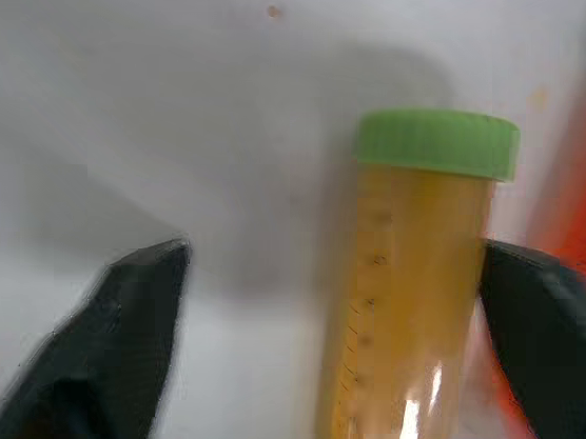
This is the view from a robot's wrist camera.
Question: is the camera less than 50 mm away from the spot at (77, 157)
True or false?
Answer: False

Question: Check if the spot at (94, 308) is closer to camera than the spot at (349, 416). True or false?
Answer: True

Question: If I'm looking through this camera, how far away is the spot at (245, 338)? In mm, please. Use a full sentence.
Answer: Relative to the camera, the spot at (245, 338) sits at a depth of 111 mm.

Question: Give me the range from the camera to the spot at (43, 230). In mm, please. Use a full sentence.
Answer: Looking through the camera, the spot at (43, 230) is about 99 mm away.

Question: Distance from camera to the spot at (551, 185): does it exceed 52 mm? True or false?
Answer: True

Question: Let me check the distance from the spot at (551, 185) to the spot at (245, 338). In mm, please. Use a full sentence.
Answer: The straight-line distance between the spot at (551, 185) and the spot at (245, 338) is 96 mm.

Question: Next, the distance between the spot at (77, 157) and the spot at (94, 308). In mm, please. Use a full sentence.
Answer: The estimated distance from the spot at (94, 308) to the spot at (77, 157) is 48 mm.

